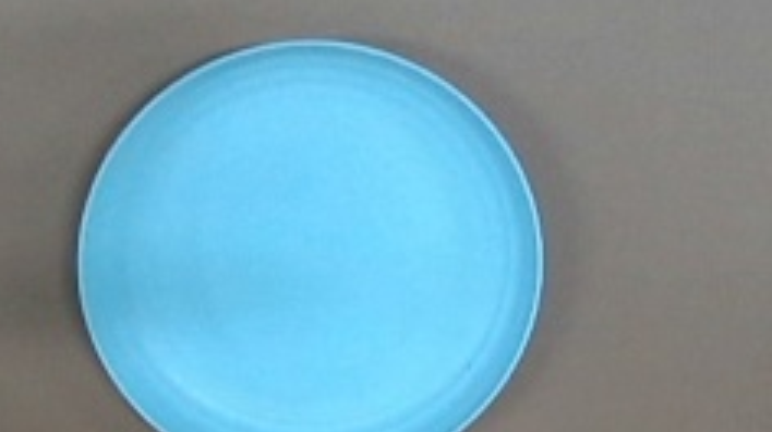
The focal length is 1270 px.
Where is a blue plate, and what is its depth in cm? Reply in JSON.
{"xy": [312, 227], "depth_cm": 55.9}
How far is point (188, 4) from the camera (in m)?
0.533
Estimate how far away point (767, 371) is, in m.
0.582
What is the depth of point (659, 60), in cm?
54.0
